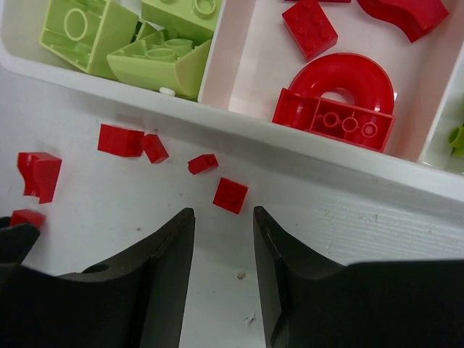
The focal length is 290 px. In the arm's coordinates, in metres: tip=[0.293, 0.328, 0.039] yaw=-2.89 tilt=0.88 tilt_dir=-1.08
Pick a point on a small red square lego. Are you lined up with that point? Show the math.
Small red square lego: at (230, 195)
Going straight down, the gripper lands at: (229, 210)
Gap right in the picture ≈ 0.001 m
Gap up in the picture ≈ 0.008 m
Picture right, in the arm's axes = (cos(yaw), sin(yaw)) = (cos(-2.89), sin(-2.89)) = (-0.969, -0.249)
Picture up, in the arm's axes = (-sin(yaw), cos(yaw)) = (0.249, -0.969)
Move = gap right · picture right + gap up · picture up = 0.001 · (-0.969, -0.249) + 0.008 · (0.249, -0.969) = (0.001, -0.008) m
Target = tip + move = (0.293, 0.328) + (0.001, -0.008) = (0.294, 0.320) m
Distance to move = √(0.001² + (-0.008)²) = 0.008 m
Lined up (within 0.02 m)? 0.008 < 0.02, so yes
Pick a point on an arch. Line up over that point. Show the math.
Arch: at (337, 94)
Going straight down, the gripper lands at: (229, 210)
Gap right in the picture ≈ 0.056 m
Gap up in the picture ≈ 0.057 m
Picture right, in the arm's axes = (cos(yaw), sin(yaw)) = (cos(-2.89), sin(-2.89)) = (-0.969, -0.249)
Picture up, in the arm's axes = (-sin(yaw), cos(yaw)) = (0.249, -0.969)
Move = gap right · picture right + gap up · picture up = 0.056 · (-0.969, -0.249) + 0.057 · (0.249, -0.969) = (-0.040, -0.069) m
Target = tip + move = (0.293, 0.328) + (-0.040, -0.069) = (0.253, 0.259) m
Distance to move = √((-0.040)² + (-0.069)²) = 0.080 m
Lined up before the move (within 0.02 m)? 0.080 ≥ 0.02, so no
